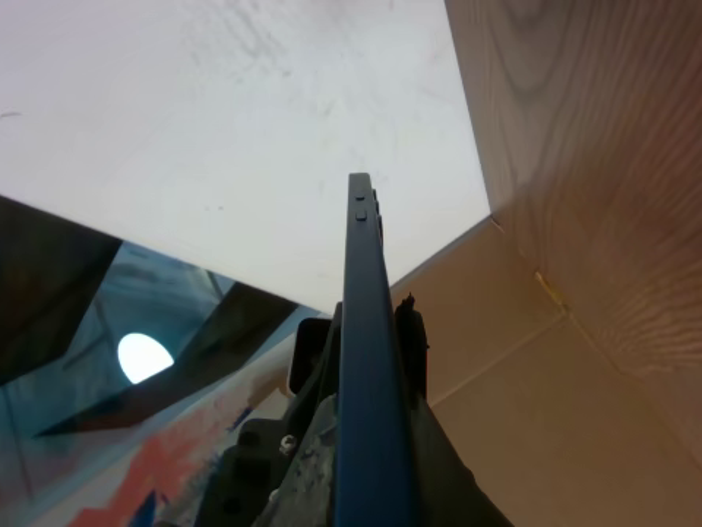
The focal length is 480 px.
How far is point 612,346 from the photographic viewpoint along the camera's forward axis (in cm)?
68.4

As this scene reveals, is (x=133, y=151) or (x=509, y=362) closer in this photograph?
(x=133, y=151)

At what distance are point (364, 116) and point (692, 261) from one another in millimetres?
304

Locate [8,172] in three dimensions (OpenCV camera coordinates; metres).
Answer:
(-0.232, -0.062, 0.322)

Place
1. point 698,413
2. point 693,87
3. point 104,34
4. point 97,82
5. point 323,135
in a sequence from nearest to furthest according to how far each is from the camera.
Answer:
point 693,87, point 104,34, point 97,82, point 323,135, point 698,413

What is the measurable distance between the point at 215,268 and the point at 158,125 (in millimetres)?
227

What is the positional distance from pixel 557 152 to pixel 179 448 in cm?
97.8

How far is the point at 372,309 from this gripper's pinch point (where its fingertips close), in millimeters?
28

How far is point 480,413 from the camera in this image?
2.676 ft

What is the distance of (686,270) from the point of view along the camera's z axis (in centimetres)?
32.2

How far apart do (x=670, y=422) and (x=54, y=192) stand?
0.79 m

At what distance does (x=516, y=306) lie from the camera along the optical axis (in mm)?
838

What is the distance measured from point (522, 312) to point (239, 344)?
0.58 m

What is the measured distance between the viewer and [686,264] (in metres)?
0.32

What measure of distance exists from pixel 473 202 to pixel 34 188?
63.5 cm

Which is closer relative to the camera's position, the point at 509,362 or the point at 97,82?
the point at 97,82

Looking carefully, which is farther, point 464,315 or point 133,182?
point 464,315

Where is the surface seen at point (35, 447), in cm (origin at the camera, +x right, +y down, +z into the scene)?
(-77.7, 45.2, 117.5)

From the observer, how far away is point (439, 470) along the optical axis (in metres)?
0.07

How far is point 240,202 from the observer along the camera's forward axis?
480 mm

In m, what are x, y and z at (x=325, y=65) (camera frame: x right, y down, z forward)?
(-0.021, -0.164, 0.392)

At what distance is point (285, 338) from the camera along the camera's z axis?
3.271 feet

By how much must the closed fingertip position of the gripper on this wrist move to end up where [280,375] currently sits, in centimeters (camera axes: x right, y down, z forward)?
(-14.8, 19.8, 89.6)

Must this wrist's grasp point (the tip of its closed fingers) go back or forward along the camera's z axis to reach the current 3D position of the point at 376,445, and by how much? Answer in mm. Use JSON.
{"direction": "back", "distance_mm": 18}

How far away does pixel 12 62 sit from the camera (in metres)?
0.27

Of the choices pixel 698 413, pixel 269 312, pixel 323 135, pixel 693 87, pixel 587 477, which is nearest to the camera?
pixel 693 87

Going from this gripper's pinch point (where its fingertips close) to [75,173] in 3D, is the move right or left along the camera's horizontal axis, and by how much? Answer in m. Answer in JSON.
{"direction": "left", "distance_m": 0.204}
